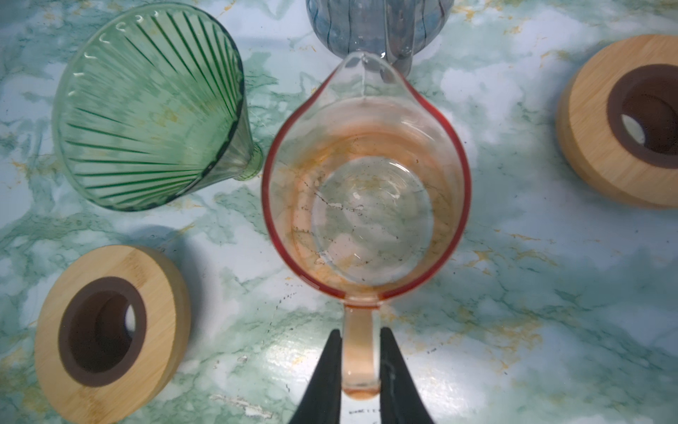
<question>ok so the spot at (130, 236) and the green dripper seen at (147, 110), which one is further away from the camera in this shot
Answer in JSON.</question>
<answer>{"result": "spot at (130, 236)"}</answer>
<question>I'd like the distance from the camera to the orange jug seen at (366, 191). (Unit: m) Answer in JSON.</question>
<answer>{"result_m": 0.168}</answer>
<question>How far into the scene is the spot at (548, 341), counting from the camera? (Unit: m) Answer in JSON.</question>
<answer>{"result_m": 0.147}</answer>
